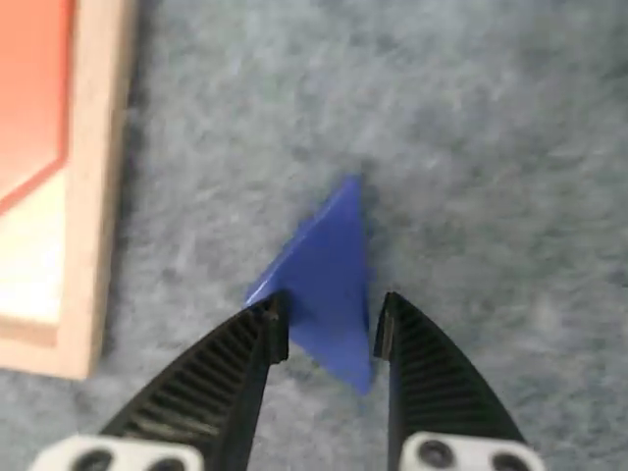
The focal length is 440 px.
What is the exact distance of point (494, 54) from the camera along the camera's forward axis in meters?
0.11

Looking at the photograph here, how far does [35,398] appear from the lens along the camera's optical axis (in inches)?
5.50

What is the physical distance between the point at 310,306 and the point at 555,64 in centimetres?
8.5

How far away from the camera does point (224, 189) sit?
0.392ft

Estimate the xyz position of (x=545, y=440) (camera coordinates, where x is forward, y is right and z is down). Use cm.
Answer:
(14.5, 7.7, 6.8)

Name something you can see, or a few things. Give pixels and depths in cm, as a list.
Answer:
- blue triangle [328, 265]: 11.3 cm

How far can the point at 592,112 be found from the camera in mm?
112

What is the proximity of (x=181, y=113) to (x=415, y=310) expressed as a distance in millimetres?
78

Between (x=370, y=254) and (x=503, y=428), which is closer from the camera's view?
(x=503, y=428)

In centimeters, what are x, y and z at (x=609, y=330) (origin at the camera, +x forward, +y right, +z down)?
(13.3, 8.9, 3.0)

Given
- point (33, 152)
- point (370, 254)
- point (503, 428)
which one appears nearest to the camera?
point (503, 428)

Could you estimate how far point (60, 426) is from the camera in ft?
0.47

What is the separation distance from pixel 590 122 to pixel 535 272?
0.139 feet

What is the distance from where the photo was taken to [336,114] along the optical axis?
113 millimetres

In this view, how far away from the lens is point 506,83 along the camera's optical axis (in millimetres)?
110

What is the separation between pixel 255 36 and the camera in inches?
4.20

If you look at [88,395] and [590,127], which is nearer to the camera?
[590,127]

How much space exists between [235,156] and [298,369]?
6.7 centimetres
